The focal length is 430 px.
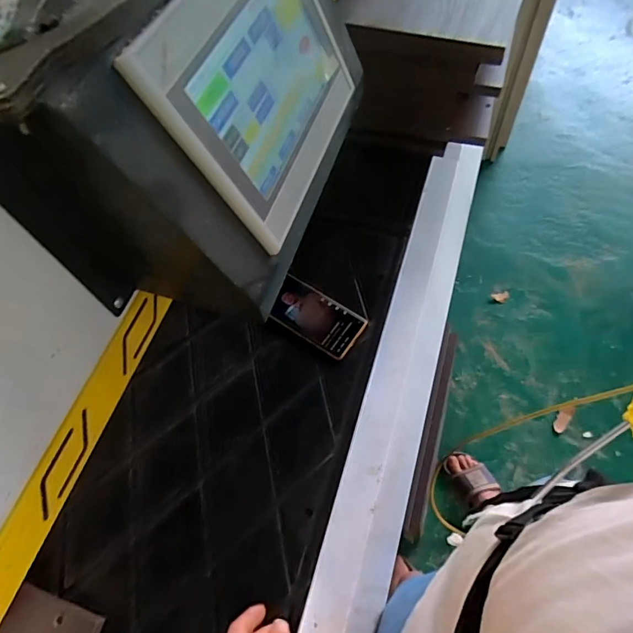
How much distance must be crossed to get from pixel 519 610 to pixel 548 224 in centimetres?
179.5

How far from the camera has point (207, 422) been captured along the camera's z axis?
59.0cm

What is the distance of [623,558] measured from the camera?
9.97 inches

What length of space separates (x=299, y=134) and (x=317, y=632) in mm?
540

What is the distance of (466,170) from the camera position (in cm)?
83.6

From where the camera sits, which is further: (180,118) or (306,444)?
(306,444)

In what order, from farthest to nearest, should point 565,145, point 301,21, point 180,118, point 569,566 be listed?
point 565,145 > point 301,21 > point 569,566 > point 180,118

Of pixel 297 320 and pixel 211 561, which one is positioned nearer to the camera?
pixel 211 561

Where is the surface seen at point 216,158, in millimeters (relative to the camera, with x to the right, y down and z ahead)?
(-61, -97, 263)

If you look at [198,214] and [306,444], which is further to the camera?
[306,444]

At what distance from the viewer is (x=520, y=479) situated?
132.6cm

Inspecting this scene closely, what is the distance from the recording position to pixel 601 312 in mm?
1549

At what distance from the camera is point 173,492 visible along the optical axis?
558 millimetres

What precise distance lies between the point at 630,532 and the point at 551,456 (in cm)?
124.7

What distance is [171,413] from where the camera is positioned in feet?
1.986

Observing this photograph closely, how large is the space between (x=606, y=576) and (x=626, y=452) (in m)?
1.414

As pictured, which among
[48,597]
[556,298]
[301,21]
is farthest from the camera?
[556,298]

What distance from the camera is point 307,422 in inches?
23.07

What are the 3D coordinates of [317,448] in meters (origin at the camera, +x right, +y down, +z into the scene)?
(0.002, 0.176, 0.569)

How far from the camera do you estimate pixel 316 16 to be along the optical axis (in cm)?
34.0

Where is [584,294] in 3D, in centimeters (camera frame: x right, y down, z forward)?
(100.3, -8.1, 159.8)

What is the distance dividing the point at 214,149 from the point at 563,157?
2.180 m

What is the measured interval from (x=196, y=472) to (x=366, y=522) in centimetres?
23.3
